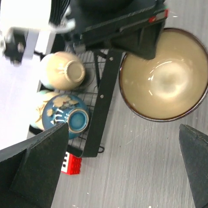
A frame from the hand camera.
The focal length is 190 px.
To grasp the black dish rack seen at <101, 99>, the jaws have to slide left.
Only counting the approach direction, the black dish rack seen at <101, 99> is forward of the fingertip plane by 22 cm.
